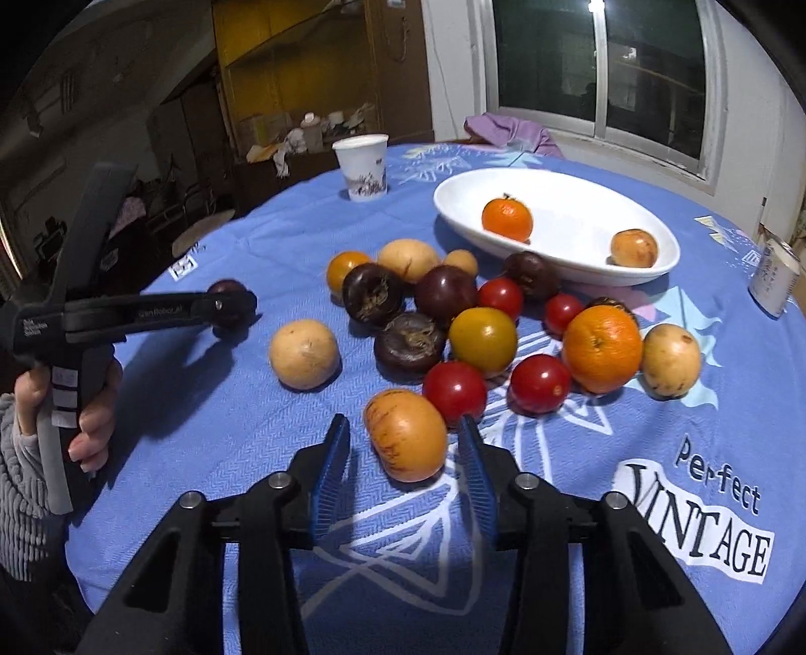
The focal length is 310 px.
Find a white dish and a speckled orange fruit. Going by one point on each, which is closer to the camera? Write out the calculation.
White dish: at (580, 262), depth ≈ 17.3 cm
Speckled orange fruit: at (406, 434), depth ≈ 11.3 cm
Comparison: 11.3 < 17.3
Answer: speckled orange fruit
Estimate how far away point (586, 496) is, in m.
0.111
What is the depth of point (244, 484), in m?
0.131
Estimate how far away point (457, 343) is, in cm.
15.8
